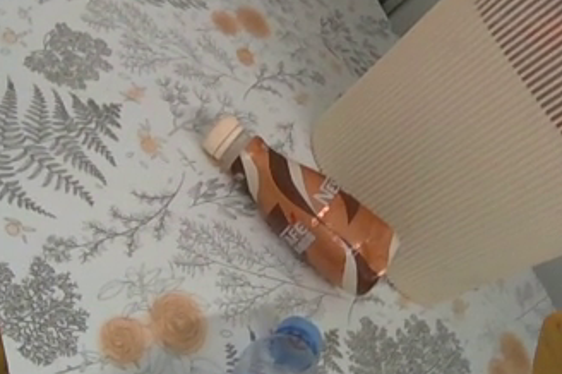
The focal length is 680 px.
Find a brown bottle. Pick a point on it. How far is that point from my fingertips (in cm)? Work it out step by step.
Where the fingertips would meet: at (270, 349), depth ≈ 9.3 cm
Brown bottle: at (334, 234), depth ≈ 48.2 cm
Ahead = object depth − fingertip depth = 48.2 − 9.3 = 38.9 cm
Right of the fingertips ≈ 5.4 cm
Down from the fingertips ≈ 6.2 cm
Straight-line distance = √(ahead² + right² + down²) = √(38.9² + 5.4² + 6.2²) = 39.8 cm
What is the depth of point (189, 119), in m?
0.531
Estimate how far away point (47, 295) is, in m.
0.378
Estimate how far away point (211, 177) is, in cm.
51.0
